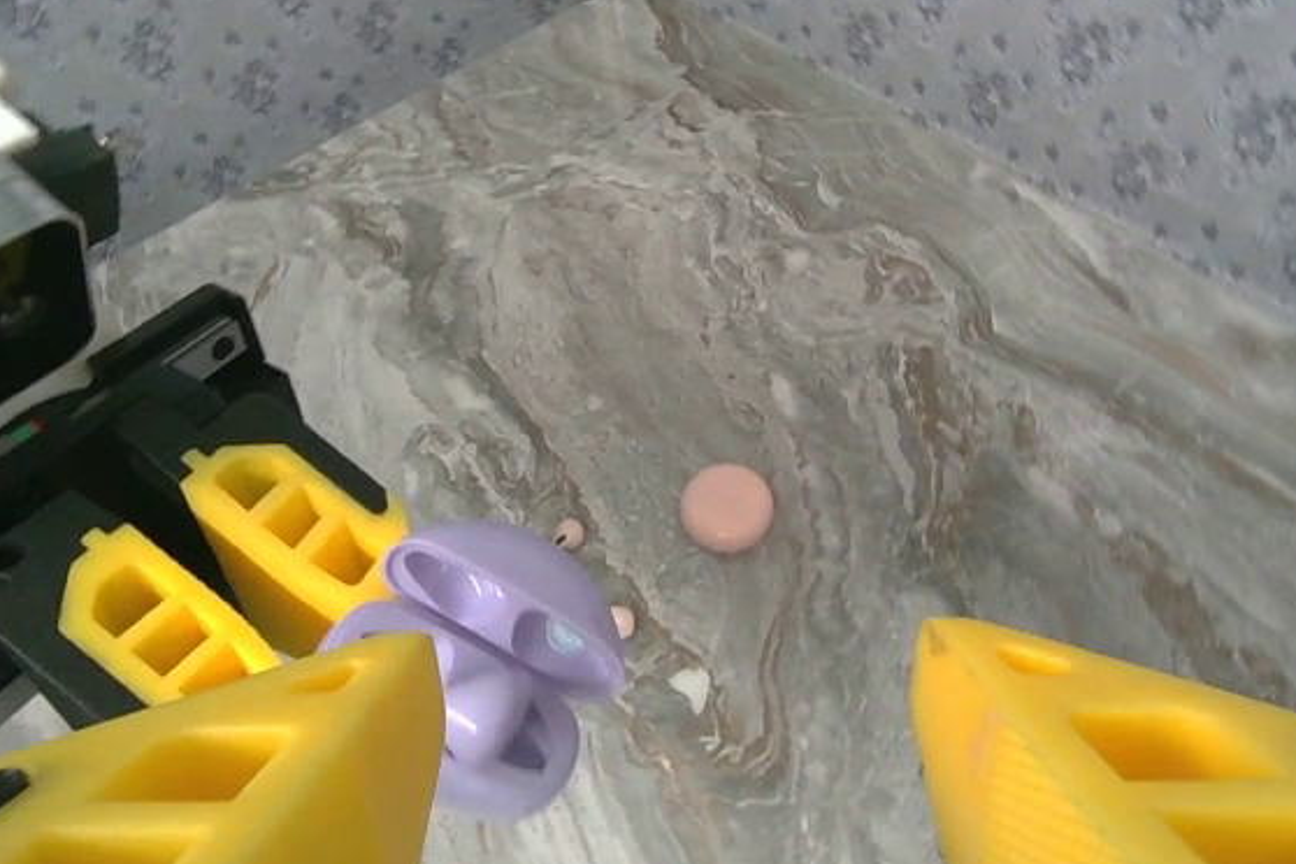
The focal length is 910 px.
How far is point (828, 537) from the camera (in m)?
0.48
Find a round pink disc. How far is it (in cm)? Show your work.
Pixel: (730, 507)
Edge pixels: (685, 487), (768, 529)
Apparent size = √((768 − 685)² + (529 − 487)²) = 93 px
Physical size ≈ 4.9 cm
Distance = focal length × physical size ÷ apparent size = 910 × 4.9 ÷ 93 = 47.9 cm
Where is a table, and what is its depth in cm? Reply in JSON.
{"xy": [962, 347], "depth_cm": 55.9}
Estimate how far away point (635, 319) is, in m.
0.59
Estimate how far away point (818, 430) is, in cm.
52.8
